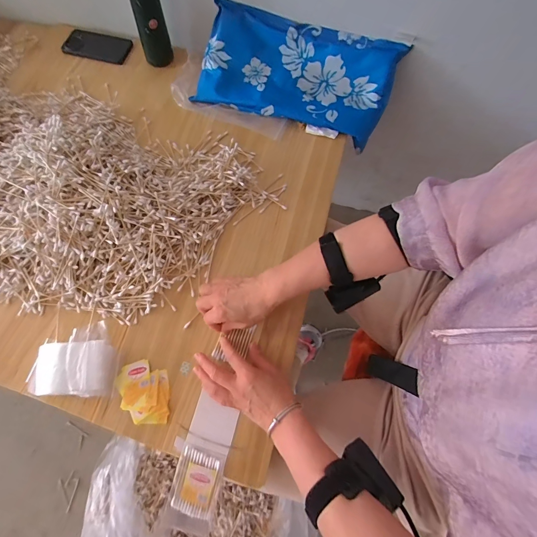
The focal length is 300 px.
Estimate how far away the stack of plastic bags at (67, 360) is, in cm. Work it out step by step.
Opposite edges: (29, 373), (116, 372)
Real span ≈ 12.9 cm
Span in pixels = √((116 − 29)² + (373 − 372)²) = 87 px
Distance = focal length × real span ÷ span in pixels = 300 × 12.9 ÷ 87 = 44.5 cm
